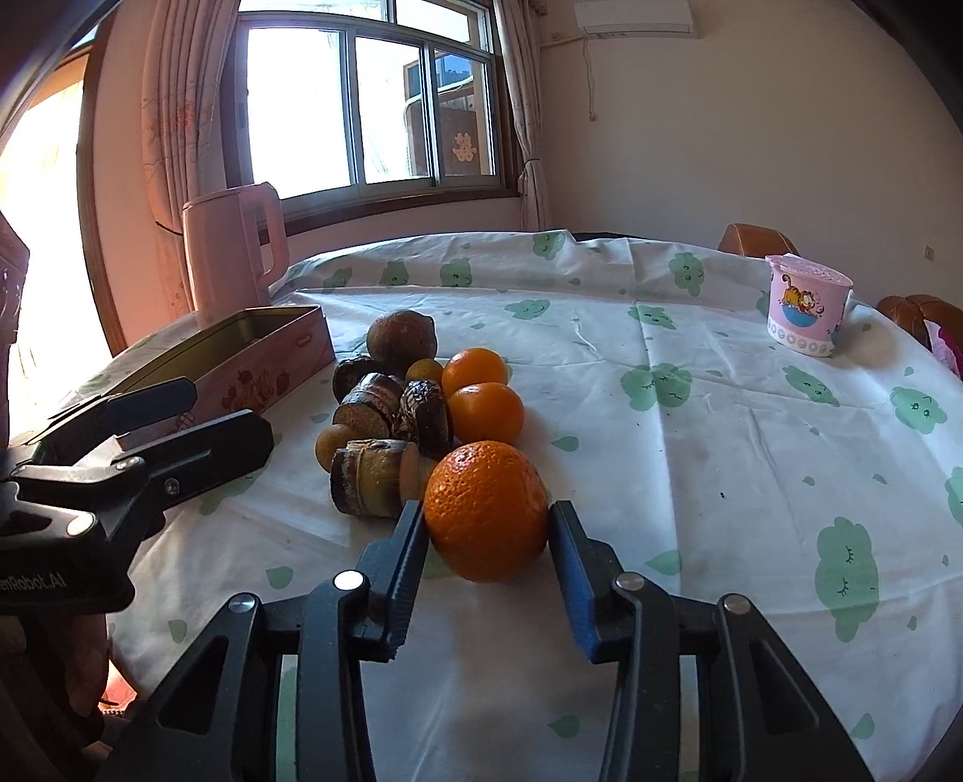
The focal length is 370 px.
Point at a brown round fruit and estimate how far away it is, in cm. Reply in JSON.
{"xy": [402, 337], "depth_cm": 22.7}
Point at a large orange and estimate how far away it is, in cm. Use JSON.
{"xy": [486, 503], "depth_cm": 9.8}
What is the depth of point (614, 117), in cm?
172.5
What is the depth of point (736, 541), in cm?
12.0
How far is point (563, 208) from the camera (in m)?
2.26
